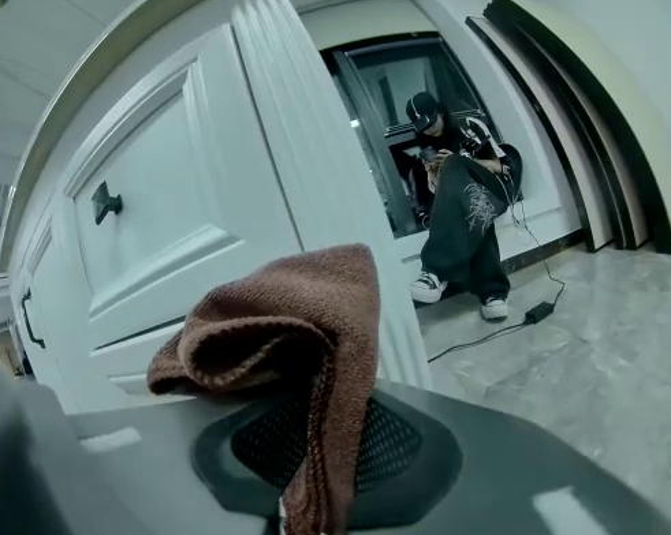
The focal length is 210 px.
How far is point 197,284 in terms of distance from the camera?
12.4 centimetres

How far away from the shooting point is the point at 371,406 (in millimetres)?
75

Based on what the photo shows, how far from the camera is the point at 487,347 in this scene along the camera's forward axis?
541 mm

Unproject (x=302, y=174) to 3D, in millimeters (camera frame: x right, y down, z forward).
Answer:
(-19, -53, 111)

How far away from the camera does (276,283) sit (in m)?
0.085

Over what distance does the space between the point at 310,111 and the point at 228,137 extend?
0.055m

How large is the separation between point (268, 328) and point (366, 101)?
5.474ft

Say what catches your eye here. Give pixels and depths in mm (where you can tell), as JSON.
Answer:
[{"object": "cable", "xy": [518, 326]}, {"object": "cloth", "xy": [299, 335], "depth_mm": 77}, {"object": "person", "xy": [462, 206], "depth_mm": 623}]

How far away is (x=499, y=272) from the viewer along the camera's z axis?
666 millimetres

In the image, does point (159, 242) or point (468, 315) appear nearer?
point (159, 242)

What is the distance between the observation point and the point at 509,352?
18.66 inches

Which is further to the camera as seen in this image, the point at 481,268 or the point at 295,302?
the point at 481,268

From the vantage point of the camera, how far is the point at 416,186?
4.471ft

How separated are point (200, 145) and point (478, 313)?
0.971 m

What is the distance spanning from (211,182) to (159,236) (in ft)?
0.204

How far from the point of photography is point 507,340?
523mm

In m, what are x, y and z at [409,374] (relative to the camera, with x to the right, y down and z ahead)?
(0.047, 0.069, 0.118)

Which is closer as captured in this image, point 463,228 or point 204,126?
point 204,126
